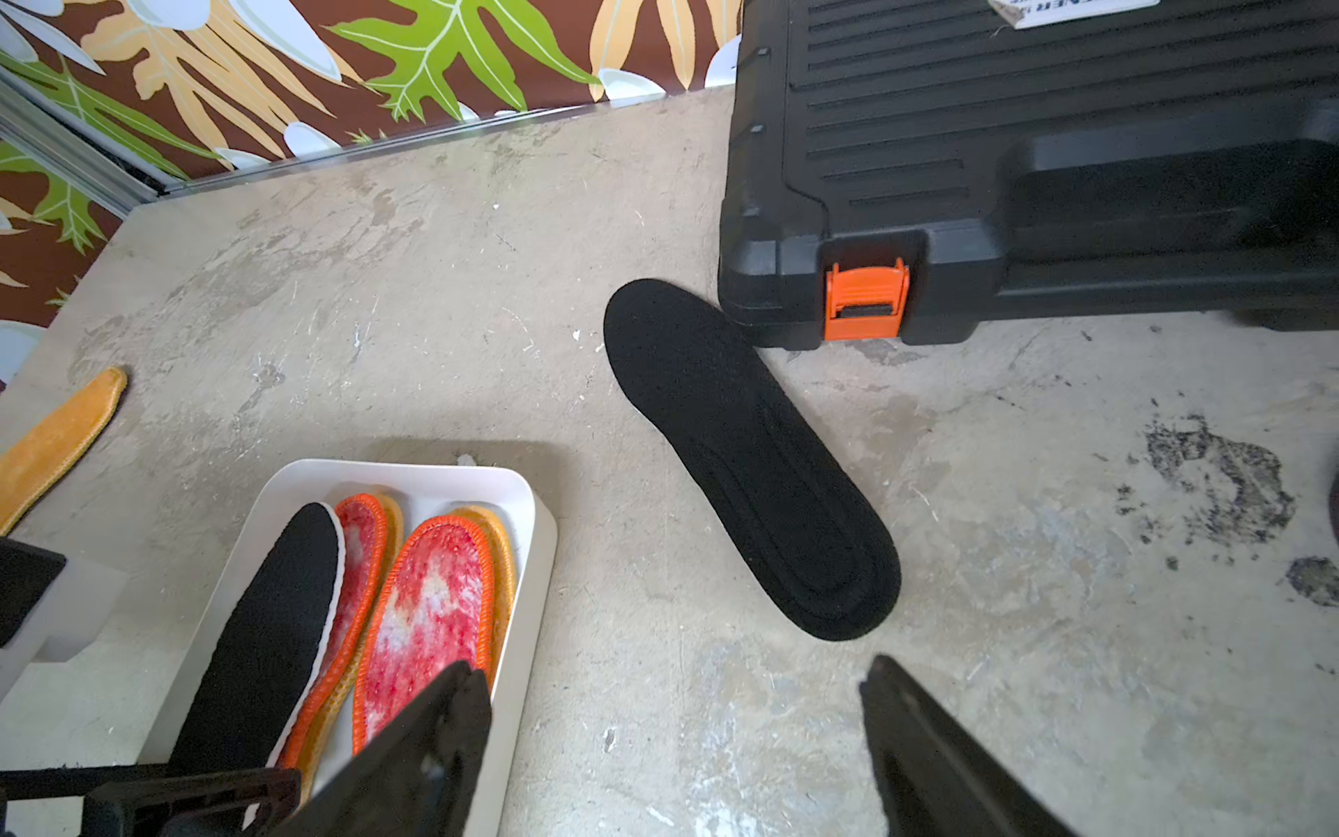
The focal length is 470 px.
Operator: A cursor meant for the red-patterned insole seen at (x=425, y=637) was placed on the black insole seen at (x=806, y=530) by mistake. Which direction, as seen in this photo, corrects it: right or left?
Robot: Left.
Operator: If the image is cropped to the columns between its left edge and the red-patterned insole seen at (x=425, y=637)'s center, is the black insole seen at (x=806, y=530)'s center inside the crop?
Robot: No.
